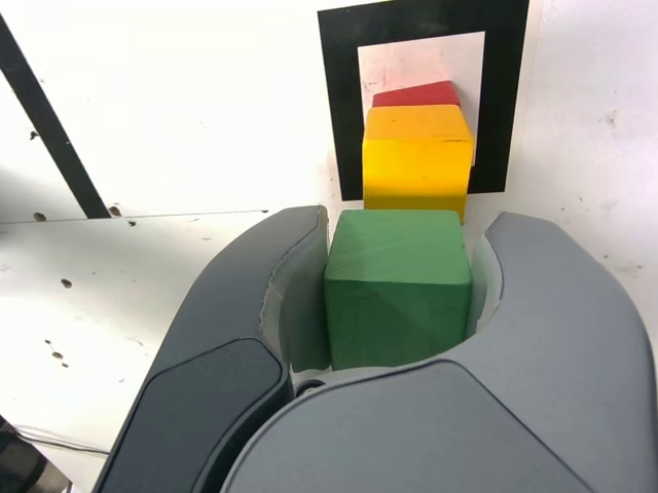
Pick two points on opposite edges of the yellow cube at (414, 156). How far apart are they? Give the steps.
True size ≈ 3.8 cm
Endpoints: (363, 150), (470, 164)
Apparent size = √((470 − 363)² + (164 − 150)²) = 108 px
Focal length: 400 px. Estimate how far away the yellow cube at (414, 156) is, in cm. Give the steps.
Distance = focal length × true size ÷ apparent size = 400 × 3.8 ÷ 108 = 14.1 cm
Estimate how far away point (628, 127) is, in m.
0.21
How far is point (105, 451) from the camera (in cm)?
52.8
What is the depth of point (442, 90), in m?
0.20
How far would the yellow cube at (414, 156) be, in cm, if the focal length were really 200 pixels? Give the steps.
Distance = focal length × true size ÷ apparent size = 200 × 3.8 ÷ 108 = 7.0 cm
